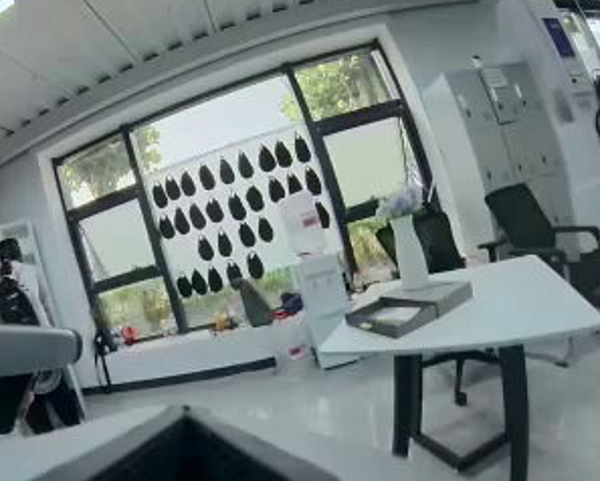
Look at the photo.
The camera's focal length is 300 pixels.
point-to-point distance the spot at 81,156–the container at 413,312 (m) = 3.3
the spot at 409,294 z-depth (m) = 1.0
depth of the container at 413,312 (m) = 0.9
